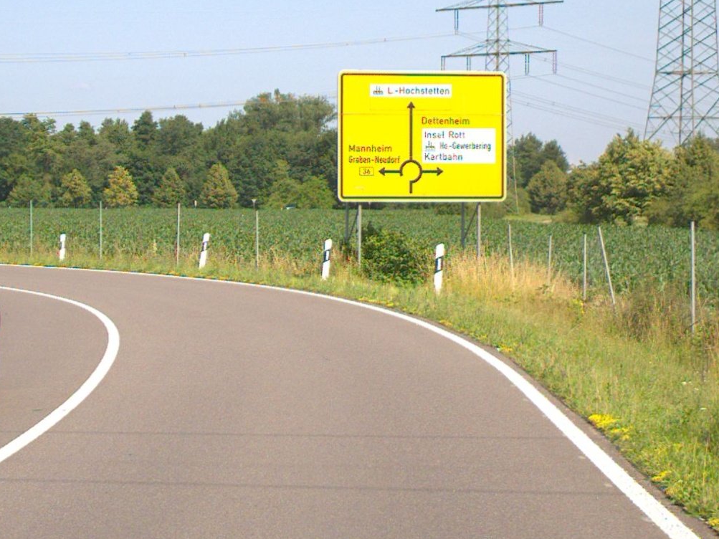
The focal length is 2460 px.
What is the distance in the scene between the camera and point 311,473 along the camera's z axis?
47.8 feet

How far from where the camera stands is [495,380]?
71.4ft

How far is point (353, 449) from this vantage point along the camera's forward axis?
16.0 m

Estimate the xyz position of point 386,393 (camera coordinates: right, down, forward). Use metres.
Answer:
(0.22, 1.03, 20.46)

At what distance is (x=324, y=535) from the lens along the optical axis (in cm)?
1177

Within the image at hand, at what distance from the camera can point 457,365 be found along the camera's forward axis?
78.8 feet

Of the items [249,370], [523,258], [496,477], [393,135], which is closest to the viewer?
[496,477]

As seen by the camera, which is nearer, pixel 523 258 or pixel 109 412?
pixel 109 412

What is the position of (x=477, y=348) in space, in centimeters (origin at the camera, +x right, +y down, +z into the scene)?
(128, 85, 2670)

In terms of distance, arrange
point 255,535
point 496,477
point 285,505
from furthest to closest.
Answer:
point 496,477 → point 285,505 → point 255,535

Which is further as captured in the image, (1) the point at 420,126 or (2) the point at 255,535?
(1) the point at 420,126

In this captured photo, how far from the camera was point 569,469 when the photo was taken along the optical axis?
47.9 feet

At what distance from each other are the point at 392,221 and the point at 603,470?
35.9 meters

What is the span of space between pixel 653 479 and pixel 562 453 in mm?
1543

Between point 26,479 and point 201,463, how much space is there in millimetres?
1176

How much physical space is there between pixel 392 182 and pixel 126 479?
1401 inches

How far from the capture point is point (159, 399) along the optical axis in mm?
20415

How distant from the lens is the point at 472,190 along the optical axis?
50.1 m

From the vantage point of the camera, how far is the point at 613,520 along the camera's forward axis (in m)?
12.3

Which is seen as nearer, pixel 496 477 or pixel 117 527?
pixel 117 527

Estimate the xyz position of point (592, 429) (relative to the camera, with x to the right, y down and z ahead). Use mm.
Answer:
(1618, 1105, 17180)

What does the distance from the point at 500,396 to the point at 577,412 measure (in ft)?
5.91

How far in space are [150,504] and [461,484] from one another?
190 cm
